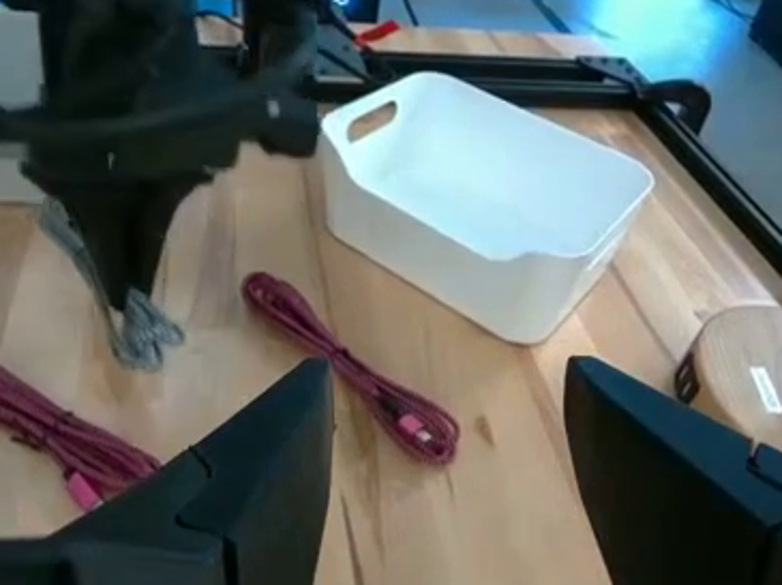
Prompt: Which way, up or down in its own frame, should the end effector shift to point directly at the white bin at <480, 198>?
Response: Down.

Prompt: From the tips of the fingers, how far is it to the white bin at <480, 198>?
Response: Approximately 44.1 cm.

